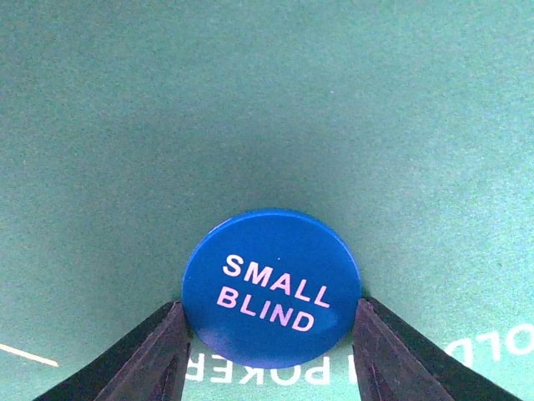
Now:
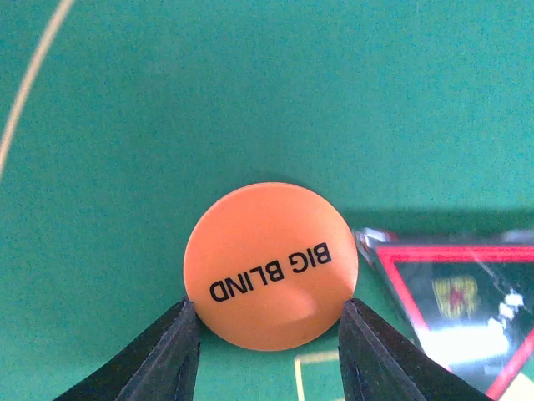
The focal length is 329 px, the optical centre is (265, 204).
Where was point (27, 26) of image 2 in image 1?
out of view
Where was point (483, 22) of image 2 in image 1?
out of view
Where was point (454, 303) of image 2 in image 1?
out of view
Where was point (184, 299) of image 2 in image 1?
on the gripper
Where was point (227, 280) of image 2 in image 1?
moved
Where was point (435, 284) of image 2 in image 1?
out of view
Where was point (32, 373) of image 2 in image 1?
out of view
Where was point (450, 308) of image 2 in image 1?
out of view
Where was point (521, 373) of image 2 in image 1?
out of view
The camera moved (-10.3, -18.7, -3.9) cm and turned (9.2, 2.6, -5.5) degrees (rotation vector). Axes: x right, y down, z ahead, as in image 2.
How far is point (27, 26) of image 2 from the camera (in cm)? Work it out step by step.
Same point in image 1: out of view, so can't triangulate
Depth ≈ 8.4 cm
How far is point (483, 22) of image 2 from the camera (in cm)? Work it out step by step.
Same point in image 1: out of view, so can't triangulate
Depth ≈ 8.6 cm
